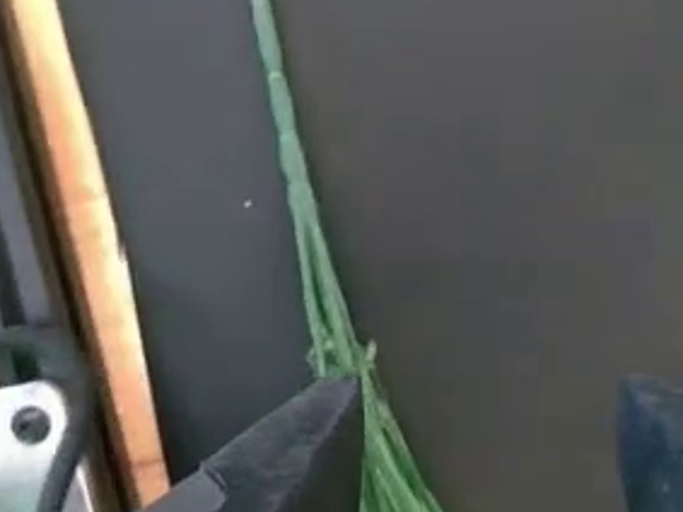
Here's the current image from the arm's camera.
<question>Estimate the camera's range to the surface at <13, 121>. Roughly is fine. Use a full sentence.</question>
<answer>The distance between the lens and the surface at <13, 121> is 9in.</answer>
<question>The surface at <397, 83> is less than 5in from camera, true? Write 1 for yes and 0 for no.</question>
<answer>0</answer>
<question>From this vantage point, how far off is the surface at <259, 170>? Roughly is fine. Use a full sentence.</question>
<answer>The camera's distance to the surface at <259, 170> comes out to 9in.</answer>
<question>In this picture, how far from the camera is the surface at <556, 481>? Roughly is fine. Use a full sentence.</question>
<answer>The distance from the camera to the surface at <556, 481> is 8in.</answer>
<question>I want to know how far the surface at <124, 452> is from the camera. Roughly is fine. Use a full sentence.</question>
<answer>The surface at <124, 452> sits 9in from the camera.</answer>
